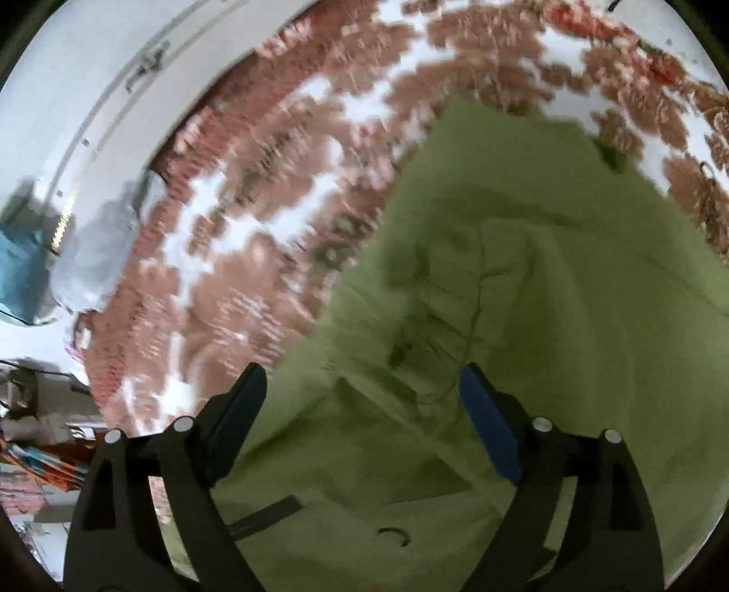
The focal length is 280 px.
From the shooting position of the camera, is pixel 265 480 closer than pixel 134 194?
Yes

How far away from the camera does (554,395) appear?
0.162m

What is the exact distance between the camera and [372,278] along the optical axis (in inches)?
8.76

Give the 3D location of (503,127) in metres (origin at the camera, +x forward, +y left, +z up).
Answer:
(0.210, -0.134, 0.161)

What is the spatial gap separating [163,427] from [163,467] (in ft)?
1.169

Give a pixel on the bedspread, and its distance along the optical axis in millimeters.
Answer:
(255, 255), 297 millimeters

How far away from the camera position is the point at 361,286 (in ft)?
0.736

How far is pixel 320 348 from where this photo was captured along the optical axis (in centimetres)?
22.2

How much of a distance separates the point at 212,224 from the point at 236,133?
17.8 centimetres

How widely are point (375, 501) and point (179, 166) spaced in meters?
0.607

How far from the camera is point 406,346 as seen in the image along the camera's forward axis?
206mm

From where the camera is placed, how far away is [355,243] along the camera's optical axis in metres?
0.254

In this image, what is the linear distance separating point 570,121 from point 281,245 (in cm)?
32.6

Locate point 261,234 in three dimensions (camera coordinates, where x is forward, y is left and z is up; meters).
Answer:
(0.303, 0.119, 0.070)

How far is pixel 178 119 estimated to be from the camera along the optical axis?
1.457ft

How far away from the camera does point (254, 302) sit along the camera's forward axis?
281 millimetres

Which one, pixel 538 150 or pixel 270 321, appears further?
pixel 270 321

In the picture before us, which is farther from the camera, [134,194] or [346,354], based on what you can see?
[134,194]
